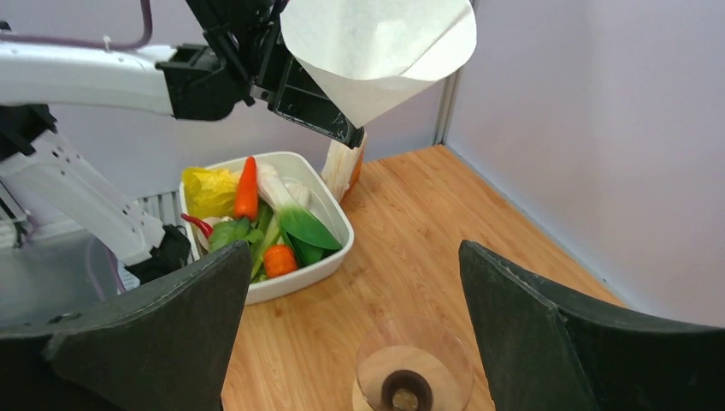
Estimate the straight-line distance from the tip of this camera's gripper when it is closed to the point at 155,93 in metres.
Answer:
0.310

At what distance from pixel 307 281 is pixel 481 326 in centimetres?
54.4

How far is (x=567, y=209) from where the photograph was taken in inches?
30.29

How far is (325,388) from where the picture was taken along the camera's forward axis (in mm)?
542

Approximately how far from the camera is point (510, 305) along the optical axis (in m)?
0.098

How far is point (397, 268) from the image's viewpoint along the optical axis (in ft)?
2.351

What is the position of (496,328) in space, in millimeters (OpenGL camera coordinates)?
(41, -37, -109)

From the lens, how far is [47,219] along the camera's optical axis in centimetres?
75.7

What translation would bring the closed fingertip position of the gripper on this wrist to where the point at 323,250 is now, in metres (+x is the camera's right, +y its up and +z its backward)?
(-0.056, -0.065, -0.501)

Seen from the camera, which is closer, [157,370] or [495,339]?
[157,370]

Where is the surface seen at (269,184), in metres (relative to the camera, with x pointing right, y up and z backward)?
(-0.183, 0.038, -0.753)

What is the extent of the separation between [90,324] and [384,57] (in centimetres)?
17.2

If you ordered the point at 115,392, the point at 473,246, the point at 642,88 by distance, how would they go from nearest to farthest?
the point at 115,392 → the point at 473,246 → the point at 642,88

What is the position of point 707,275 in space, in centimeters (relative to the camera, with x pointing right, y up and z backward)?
(54.8, -11.3, -57.2)

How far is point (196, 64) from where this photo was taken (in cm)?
34.4

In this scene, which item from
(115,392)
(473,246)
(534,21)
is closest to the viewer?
(115,392)

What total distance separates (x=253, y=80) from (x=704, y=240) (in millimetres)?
696

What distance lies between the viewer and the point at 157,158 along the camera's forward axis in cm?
79.5

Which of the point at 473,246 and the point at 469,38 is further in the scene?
the point at 469,38

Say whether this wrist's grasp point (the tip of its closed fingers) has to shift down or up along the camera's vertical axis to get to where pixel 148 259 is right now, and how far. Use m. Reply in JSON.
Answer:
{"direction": "down", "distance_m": 0.062}

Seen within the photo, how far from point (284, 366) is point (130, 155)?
54.4cm

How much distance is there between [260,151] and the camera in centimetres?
89.3

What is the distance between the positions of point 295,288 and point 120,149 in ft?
1.545

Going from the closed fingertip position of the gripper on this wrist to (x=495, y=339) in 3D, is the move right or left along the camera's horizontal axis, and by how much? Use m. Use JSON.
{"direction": "right", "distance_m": 0.047}

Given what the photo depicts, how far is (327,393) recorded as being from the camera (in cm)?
53.6

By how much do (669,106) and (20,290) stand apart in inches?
44.21

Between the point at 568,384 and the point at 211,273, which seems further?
the point at 211,273
